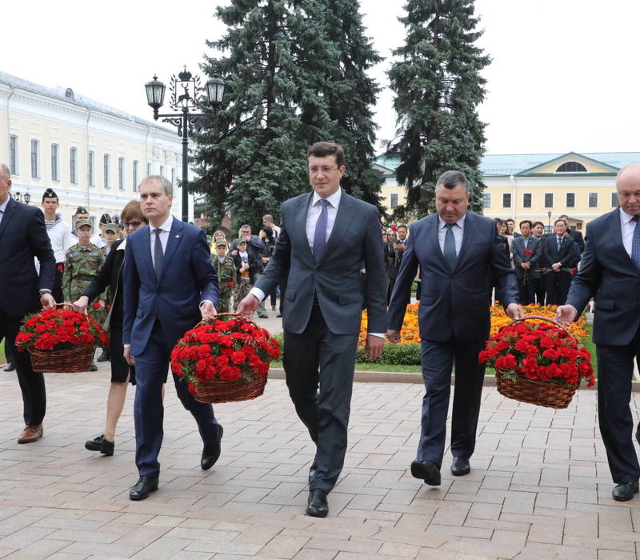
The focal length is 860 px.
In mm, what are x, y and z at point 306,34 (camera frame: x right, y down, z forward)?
(-543, -9506, 33438)

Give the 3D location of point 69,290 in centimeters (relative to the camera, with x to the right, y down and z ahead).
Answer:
(-306, 12, 1054)

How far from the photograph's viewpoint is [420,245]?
5629 millimetres

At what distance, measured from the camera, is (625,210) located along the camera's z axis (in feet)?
16.9

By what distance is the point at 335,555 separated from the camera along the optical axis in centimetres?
411

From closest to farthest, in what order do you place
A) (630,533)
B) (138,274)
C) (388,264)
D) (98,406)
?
(630,533) → (138,274) → (98,406) → (388,264)

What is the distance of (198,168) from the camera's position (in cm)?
3406

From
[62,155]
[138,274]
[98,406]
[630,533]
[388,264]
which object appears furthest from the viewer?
[62,155]

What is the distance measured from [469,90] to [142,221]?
115ft

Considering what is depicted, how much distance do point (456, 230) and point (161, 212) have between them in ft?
6.20

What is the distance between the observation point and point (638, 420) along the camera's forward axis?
7355 millimetres

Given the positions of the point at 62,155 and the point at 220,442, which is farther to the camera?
the point at 62,155

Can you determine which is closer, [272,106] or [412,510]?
[412,510]

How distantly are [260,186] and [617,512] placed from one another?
27.5m

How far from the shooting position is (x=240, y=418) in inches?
297

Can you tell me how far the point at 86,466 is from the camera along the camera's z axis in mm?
5941

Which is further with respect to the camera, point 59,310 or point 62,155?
point 62,155

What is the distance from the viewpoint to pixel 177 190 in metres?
49.1

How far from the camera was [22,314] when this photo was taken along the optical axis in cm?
659

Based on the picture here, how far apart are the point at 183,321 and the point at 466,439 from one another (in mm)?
2001

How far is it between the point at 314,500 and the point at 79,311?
2515 millimetres

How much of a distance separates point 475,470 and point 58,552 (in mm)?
2808

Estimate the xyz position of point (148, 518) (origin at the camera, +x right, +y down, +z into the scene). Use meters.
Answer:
(-0.94, 1.31, 4.74)
